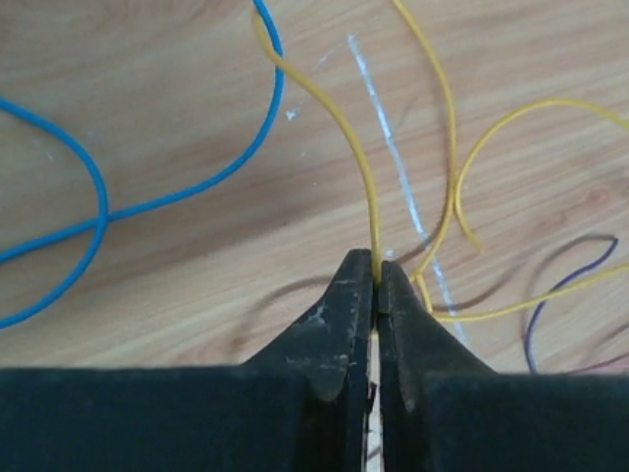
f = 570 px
Query: How far into the scene is the spot at pixel (x=256, y=255), counting from the camera?
[A] 34.2 cm [B] 16.5 cm
Result: [B] 16.5 cm
Query: Is the spot at pixel (x=44, y=108) more than 10 cm from where the picture was taken?
[A] Yes [B] No
Result: [A] Yes
Query: Is it the spot at pixel (x=597, y=335) or the spot at pixel (x=471, y=168) that's farther from the camera?
[A] the spot at pixel (x=597, y=335) [B] the spot at pixel (x=471, y=168)
Result: [A] the spot at pixel (x=597, y=335)
